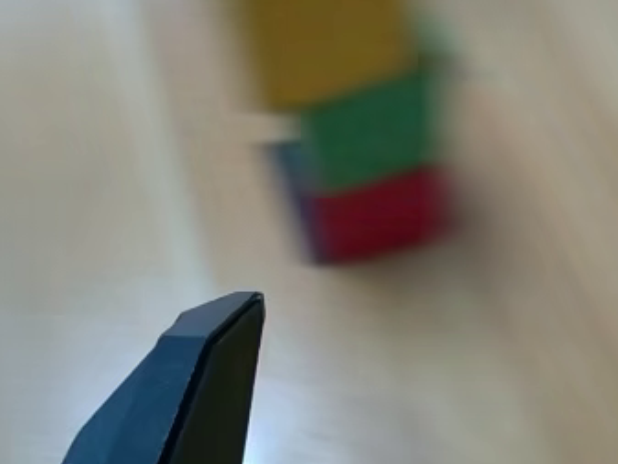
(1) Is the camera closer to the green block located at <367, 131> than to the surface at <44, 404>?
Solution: Yep
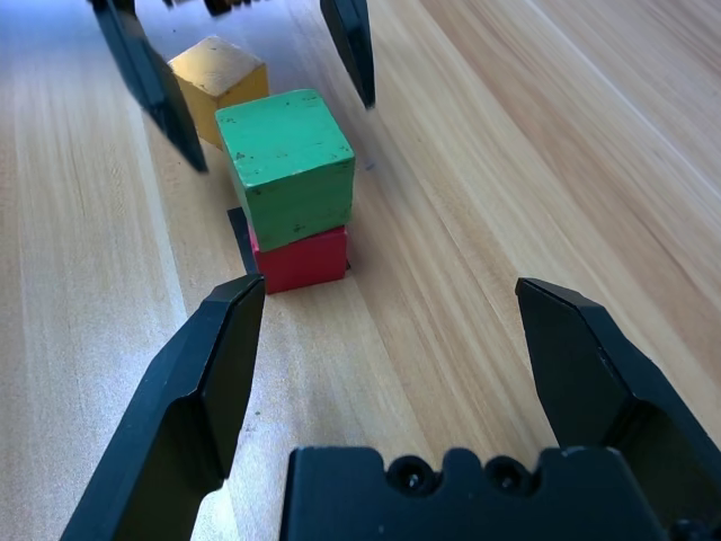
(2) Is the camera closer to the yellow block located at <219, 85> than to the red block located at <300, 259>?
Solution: Nope
